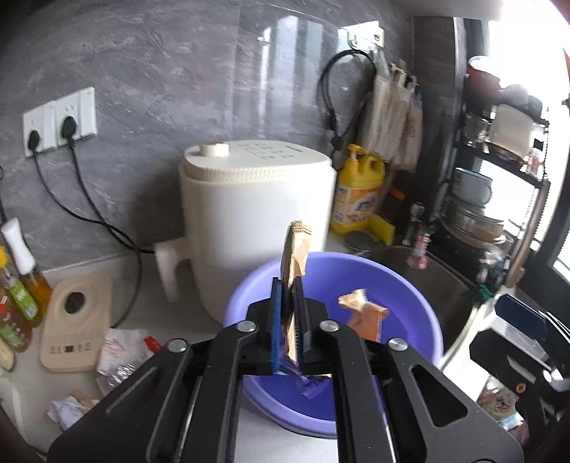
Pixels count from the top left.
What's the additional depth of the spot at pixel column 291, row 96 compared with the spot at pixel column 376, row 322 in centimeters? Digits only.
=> 27.7
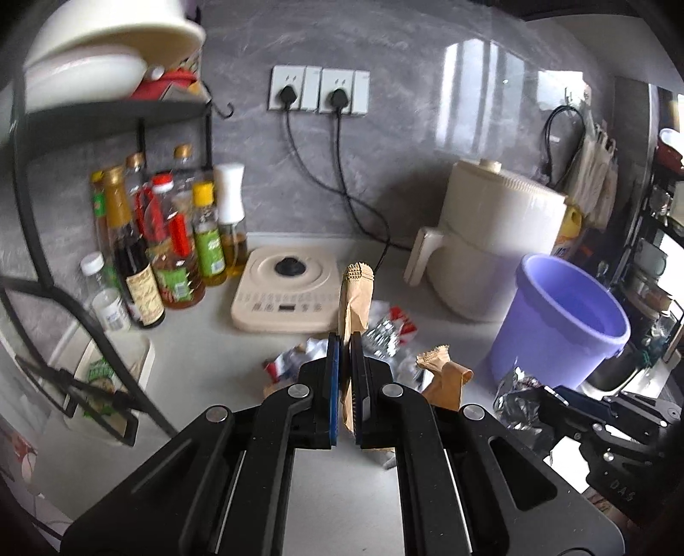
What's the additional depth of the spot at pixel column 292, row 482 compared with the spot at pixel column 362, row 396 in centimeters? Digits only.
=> 12.1
